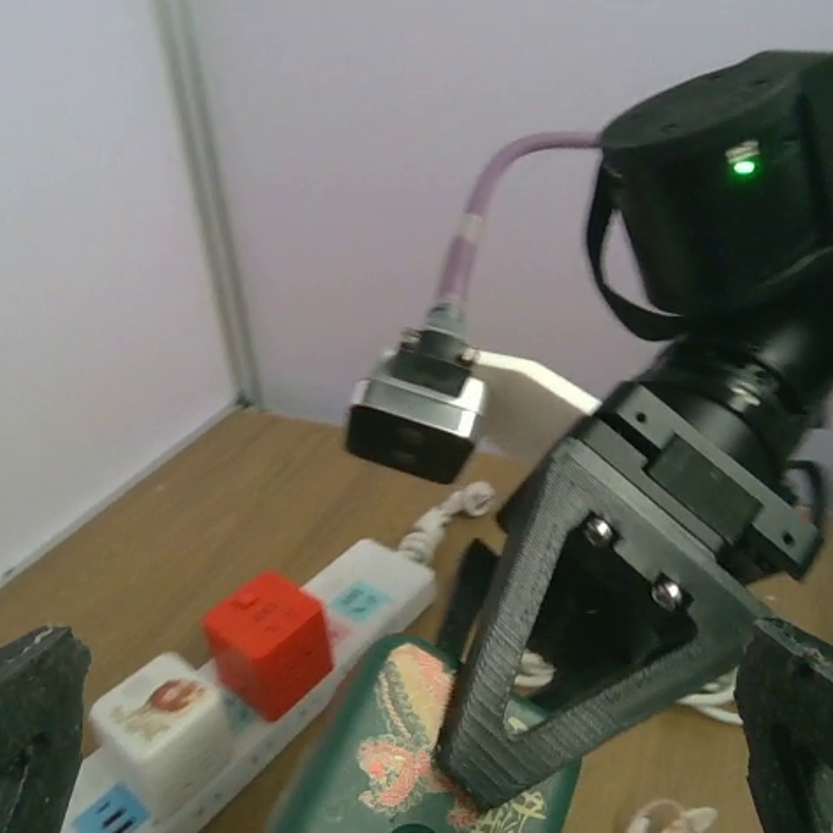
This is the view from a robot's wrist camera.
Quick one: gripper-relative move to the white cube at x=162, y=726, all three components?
Left 5.2 inches, down 9.4 inches and forward 7.6 inches.
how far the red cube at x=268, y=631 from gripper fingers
14.1 inches.
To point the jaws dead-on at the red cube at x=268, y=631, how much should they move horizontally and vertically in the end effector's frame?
Left 3.4 inches and down 9.2 inches.
